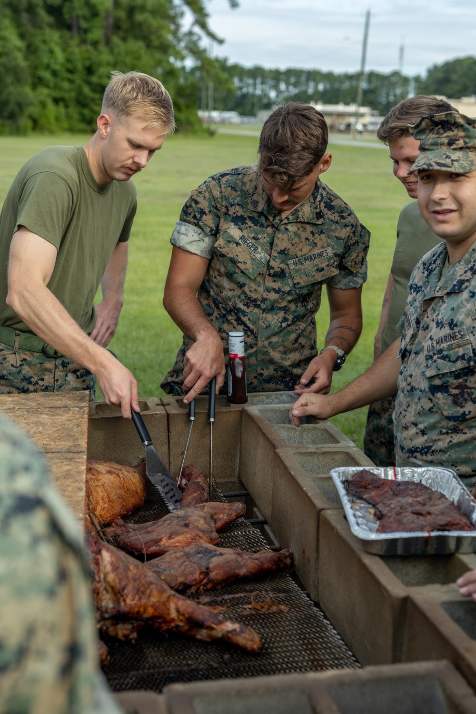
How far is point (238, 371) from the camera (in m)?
3.62
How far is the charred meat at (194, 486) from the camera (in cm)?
334.0
